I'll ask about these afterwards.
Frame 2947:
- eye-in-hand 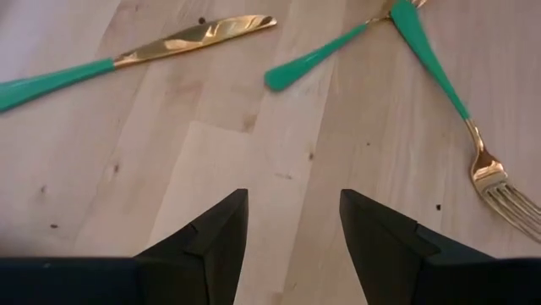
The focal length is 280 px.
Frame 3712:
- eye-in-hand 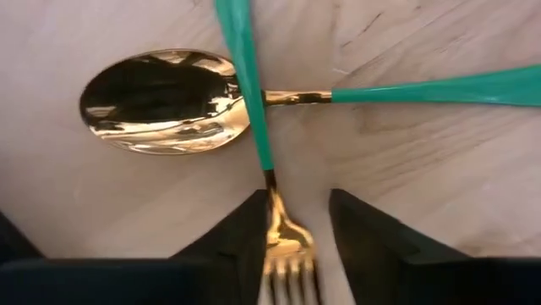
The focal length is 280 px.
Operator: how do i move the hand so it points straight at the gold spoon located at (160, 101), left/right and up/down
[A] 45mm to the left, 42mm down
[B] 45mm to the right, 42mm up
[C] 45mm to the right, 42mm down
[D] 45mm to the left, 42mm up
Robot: [D] 45mm to the left, 42mm up
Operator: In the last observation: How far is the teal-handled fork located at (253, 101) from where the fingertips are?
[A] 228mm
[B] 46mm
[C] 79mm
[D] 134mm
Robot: [B] 46mm
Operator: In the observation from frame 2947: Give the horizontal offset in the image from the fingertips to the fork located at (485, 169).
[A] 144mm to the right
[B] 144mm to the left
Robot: [A] 144mm to the right
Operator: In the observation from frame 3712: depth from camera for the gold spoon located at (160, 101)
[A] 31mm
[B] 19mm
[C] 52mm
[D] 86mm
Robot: [D] 86mm
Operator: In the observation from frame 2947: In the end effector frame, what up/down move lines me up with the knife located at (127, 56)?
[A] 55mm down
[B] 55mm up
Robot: [B] 55mm up
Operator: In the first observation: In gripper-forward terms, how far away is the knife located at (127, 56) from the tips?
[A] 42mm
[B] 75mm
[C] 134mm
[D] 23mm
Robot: [C] 134mm
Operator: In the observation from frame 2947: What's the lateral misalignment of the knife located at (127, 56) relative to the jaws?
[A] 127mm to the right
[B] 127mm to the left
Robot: [B] 127mm to the left
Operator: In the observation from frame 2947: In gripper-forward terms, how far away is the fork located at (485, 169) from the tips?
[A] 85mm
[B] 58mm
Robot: [A] 85mm
